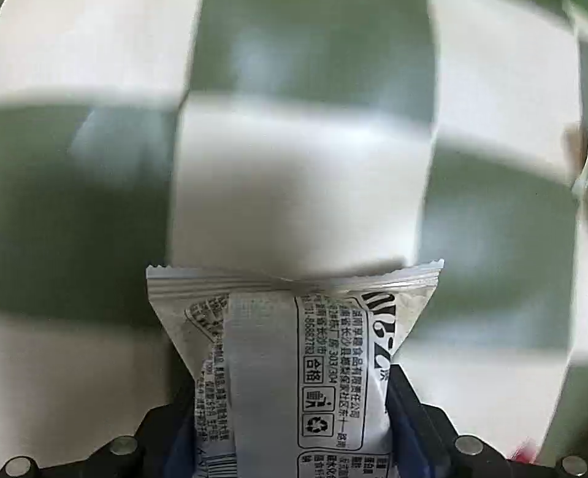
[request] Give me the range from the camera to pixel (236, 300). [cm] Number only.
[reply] 9.1
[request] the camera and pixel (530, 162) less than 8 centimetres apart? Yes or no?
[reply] No
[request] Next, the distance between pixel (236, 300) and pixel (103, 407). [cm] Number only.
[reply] 6.6
